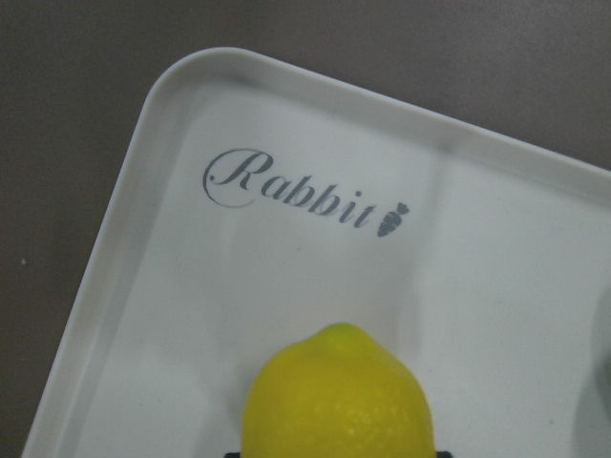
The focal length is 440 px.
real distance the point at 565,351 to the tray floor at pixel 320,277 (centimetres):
10.6
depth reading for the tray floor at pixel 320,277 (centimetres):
18.7
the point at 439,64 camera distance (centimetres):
19.1
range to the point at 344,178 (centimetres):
18.8
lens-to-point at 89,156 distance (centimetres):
19.4
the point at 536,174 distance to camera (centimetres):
18.4
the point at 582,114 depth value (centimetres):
18.9
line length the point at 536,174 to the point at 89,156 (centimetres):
19.0
